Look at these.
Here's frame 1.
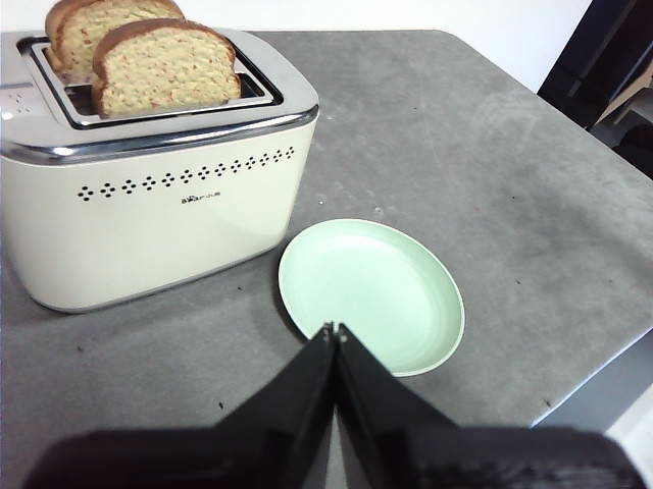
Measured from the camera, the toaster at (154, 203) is thirteen inches away.
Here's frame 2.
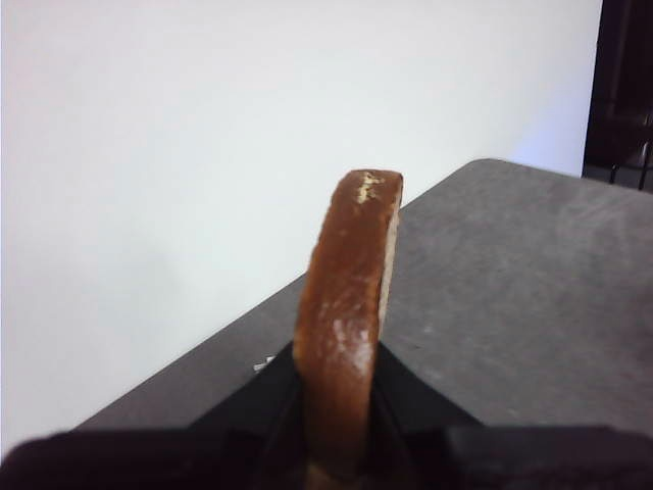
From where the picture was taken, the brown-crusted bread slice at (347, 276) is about four inches away.
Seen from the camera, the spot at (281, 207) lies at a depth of thirty-two inches.
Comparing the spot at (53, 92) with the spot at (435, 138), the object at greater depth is the spot at (435, 138).
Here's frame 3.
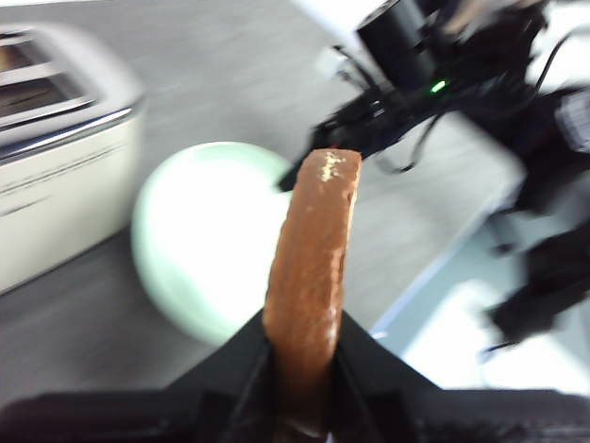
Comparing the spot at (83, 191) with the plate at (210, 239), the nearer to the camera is the spot at (83, 191).
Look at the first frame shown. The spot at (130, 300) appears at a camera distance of seventeen inches.
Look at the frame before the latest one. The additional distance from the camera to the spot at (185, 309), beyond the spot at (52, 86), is nine inches.
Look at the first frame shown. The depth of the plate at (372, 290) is twenty inches.
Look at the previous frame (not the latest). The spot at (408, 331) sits twenty-nine inches from the camera.
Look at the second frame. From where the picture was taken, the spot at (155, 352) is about twenty-nine inches away.
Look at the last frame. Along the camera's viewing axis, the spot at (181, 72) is thirty inches out.
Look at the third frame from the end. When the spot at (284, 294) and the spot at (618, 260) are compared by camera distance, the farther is the spot at (618, 260).
